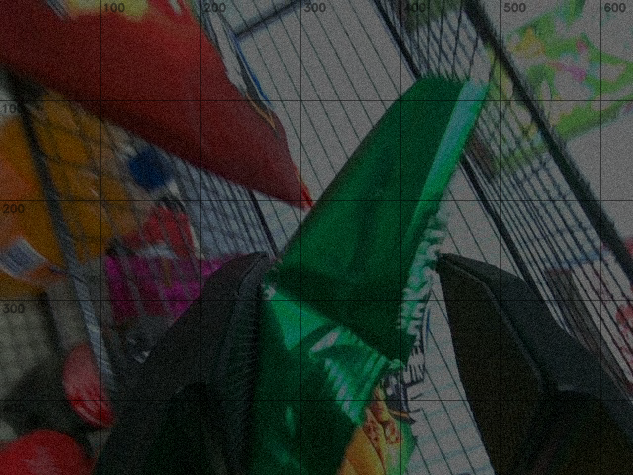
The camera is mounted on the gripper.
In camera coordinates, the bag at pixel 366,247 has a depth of 8 cm.
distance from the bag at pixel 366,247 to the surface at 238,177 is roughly 14 cm
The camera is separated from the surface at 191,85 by 15 cm.
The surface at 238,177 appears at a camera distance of 20 cm.
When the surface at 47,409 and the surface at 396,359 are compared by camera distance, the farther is the surface at 47,409.
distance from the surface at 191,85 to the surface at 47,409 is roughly 22 cm
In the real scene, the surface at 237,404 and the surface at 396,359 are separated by 3 cm, point to point.
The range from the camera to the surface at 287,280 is 8 cm.
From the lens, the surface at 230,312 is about 7 cm away.
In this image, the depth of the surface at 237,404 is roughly 7 cm.
